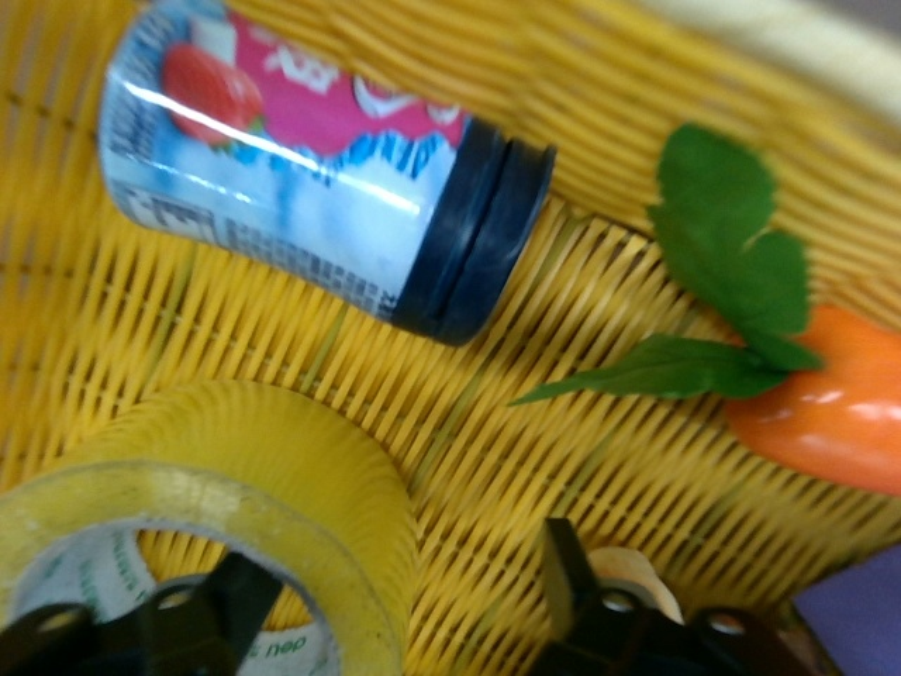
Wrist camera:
**how much to nudge the hand left or right for the yellow basket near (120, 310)
I need it in m. Round it.**
left 0.09

**From the wrist cam's point of view, where is the tape near (248, 465) relative to the gripper's aim, horizontally and vertically in m? Round it.**
left 0.04, up 0.03

**Please tell me the depth of the tape near (248, 465) as seen from the camera. I need it in m. Round it.**
0.13

**distance from camera to the yellow basket in m? Round it.**
0.16

